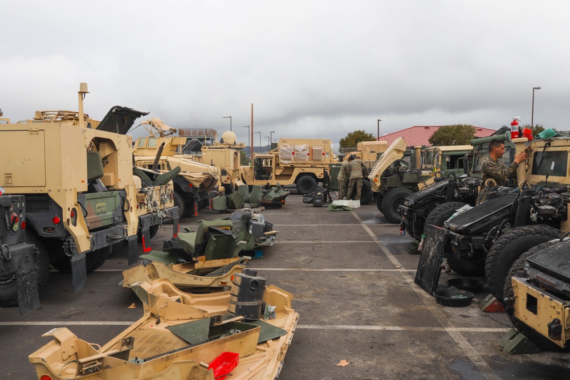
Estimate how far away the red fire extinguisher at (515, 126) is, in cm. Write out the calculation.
Endpoints: (514, 117), (514, 139)
Physical size ≈ 34.5 cm
Apparent size = 139 - 117 = 22 px
Focal length ≈ 470 px
Distance = focal length · physical size / apparent size = 470 · 34.5 / 22 = 737.0 cm
